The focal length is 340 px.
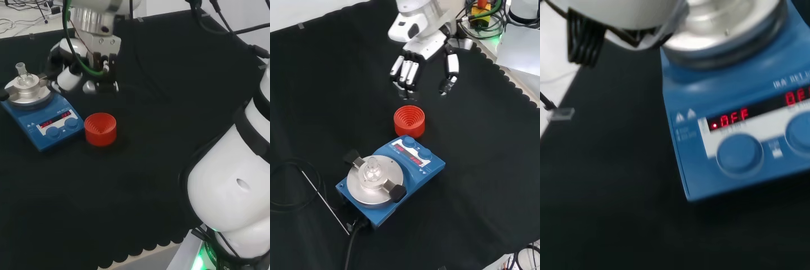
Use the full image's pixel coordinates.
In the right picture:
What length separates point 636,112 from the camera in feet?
1.46

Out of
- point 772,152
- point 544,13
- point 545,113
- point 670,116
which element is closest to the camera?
point 772,152

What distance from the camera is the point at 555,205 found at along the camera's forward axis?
397mm

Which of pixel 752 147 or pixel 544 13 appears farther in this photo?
pixel 544 13

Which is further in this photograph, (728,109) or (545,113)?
(545,113)

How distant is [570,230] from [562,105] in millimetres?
219

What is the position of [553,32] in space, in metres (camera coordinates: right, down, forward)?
(-0.975, -0.828, 2.780)

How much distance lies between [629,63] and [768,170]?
301 millimetres

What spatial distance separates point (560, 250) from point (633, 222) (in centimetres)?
8.4

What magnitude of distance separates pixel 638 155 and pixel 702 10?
0.17m

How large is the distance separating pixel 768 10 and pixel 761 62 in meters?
0.05

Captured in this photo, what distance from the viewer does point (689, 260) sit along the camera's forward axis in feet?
0.99

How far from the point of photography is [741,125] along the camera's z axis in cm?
31.8

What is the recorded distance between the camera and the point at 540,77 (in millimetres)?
2424

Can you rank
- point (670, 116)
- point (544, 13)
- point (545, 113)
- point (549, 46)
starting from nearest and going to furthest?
point (670, 116) → point (545, 113) → point (549, 46) → point (544, 13)

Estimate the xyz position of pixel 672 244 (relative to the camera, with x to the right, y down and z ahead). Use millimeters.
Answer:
(-2, 101, 315)

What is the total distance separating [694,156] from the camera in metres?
0.33

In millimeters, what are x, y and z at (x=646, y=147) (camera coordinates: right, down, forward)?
(-34, 15, 400)

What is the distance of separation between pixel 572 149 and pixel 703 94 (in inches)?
7.87

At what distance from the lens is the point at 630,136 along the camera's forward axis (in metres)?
0.42

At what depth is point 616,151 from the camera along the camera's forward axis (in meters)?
0.41

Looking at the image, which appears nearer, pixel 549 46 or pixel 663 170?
pixel 663 170

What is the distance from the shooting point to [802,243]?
0.28 m
